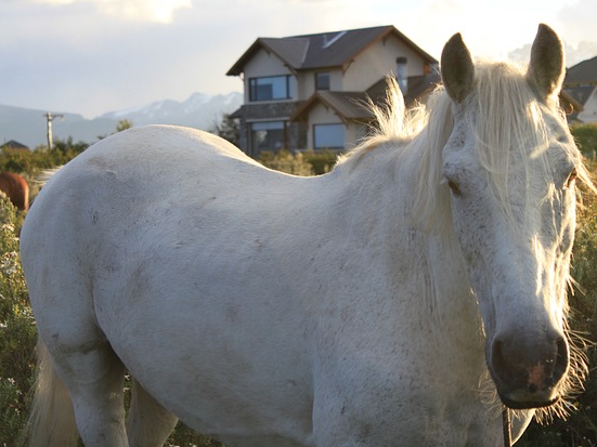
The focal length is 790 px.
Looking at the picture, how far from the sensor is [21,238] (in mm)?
3885

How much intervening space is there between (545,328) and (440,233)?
22.9 inches

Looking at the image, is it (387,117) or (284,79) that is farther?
(284,79)

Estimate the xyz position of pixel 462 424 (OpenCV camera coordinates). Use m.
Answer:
(0.51, 0.63, 2.45)

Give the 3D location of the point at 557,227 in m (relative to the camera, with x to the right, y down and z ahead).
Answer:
(0.70, 0.01, 2.13)

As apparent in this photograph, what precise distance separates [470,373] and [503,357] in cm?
46

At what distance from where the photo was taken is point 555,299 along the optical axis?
2.06m

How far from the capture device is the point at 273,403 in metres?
2.82

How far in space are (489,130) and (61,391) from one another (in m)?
2.68

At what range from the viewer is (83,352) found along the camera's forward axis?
363 cm

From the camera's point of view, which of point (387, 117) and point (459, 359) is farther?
point (387, 117)

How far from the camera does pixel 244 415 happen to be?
2.93 metres

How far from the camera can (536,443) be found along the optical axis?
4.26 metres

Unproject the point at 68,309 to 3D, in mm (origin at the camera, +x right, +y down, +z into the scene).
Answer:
(-1045, 390, 3590)

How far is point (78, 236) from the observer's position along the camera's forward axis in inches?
140

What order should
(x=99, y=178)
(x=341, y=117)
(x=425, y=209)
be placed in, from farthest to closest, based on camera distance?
(x=341, y=117), (x=99, y=178), (x=425, y=209)

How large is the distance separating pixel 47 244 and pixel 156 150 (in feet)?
2.17

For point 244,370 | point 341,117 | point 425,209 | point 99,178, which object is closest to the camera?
point 425,209

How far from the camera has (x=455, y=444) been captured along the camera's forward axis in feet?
8.03

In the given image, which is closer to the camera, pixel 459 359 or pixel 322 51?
pixel 459 359

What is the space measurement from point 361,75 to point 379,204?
4120cm

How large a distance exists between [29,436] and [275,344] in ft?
6.24

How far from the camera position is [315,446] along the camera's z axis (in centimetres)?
273
